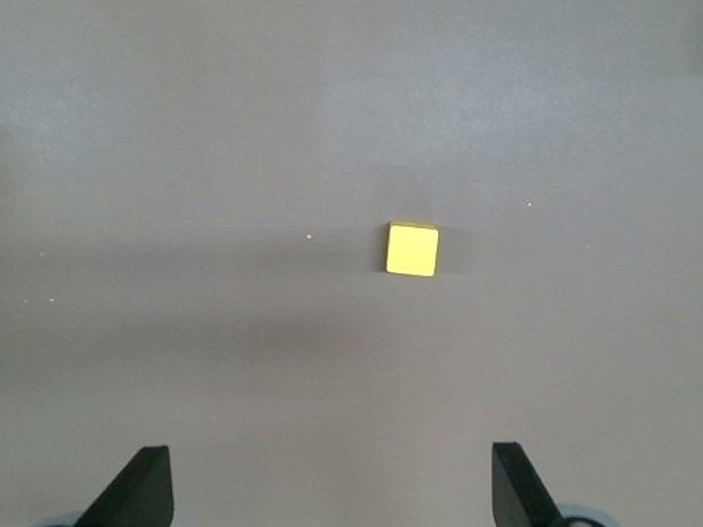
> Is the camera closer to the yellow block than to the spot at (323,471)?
Yes.
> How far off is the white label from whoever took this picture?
No white label in view.
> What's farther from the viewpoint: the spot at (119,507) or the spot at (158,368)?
The spot at (158,368).
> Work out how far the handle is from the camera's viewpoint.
Handle not found.
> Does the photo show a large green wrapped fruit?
No.
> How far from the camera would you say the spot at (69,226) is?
0.633 metres.
